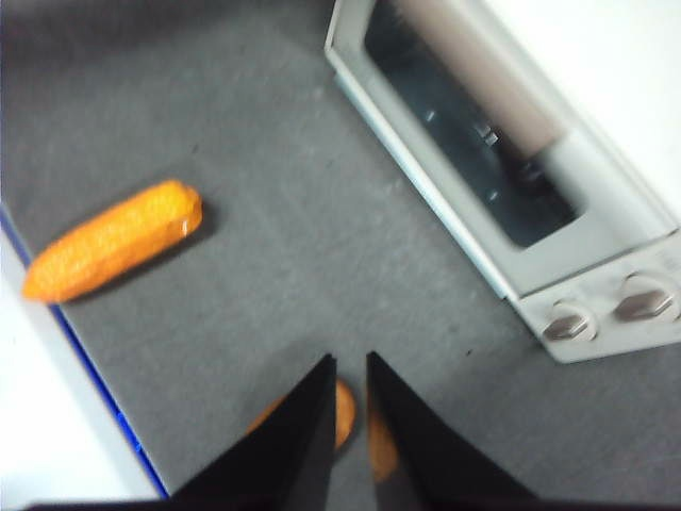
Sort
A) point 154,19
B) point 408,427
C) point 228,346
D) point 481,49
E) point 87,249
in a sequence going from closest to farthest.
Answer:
point 408,427
point 481,49
point 87,249
point 228,346
point 154,19

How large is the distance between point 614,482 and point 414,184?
31.8 cm

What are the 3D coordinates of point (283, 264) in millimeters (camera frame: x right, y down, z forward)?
(-56, 9, 409)

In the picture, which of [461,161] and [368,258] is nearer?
[461,161]

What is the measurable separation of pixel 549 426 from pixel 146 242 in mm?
368

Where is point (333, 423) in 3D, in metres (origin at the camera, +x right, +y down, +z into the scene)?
(-0.003, 0.038, 0.108)

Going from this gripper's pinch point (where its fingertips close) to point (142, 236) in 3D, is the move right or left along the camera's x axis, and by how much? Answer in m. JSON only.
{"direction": "left", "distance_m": 0.153}

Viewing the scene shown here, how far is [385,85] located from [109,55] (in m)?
0.250

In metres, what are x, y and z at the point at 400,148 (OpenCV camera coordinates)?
(0.048, -0.098, 0.446)

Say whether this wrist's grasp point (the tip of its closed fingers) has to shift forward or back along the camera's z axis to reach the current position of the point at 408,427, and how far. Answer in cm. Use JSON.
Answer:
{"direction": "back", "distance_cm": 4.0}

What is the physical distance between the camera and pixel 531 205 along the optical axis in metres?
0.349

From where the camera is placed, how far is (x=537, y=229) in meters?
0.355

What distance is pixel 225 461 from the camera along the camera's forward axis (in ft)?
0.246

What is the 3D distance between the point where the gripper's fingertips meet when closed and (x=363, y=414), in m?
0.281

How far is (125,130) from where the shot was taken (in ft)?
1.359

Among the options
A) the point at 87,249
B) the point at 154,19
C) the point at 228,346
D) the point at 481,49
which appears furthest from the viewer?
the point at 154,19

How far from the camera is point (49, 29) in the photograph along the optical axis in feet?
1.405

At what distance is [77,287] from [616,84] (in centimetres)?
37.6

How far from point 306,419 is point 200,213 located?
32.2cm

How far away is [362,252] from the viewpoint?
430 millimetres

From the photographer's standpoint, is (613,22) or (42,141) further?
(42,141)

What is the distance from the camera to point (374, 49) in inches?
16.44

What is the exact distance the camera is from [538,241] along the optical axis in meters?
0.359

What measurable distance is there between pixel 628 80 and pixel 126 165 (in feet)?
1.222

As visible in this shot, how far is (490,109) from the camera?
0.308m

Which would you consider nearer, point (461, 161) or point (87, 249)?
point (87, 249)

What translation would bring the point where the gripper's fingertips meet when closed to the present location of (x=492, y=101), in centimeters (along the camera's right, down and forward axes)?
(8.8, -12.5, 17.7)
